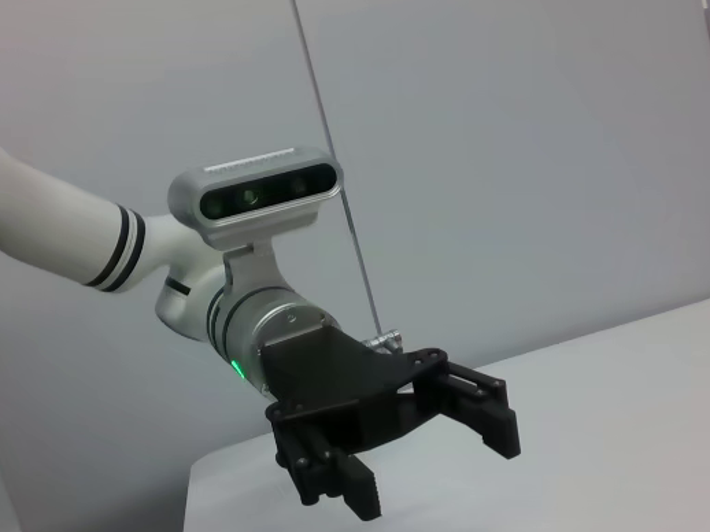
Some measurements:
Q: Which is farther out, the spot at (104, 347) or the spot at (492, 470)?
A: the spot at (104, 347)
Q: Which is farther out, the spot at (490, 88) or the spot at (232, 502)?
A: the spot at (490, 88)
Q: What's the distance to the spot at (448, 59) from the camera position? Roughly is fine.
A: 86 centimetres
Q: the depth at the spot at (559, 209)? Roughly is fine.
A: 91 centimetres
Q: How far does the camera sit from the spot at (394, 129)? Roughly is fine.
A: 87 centimetres
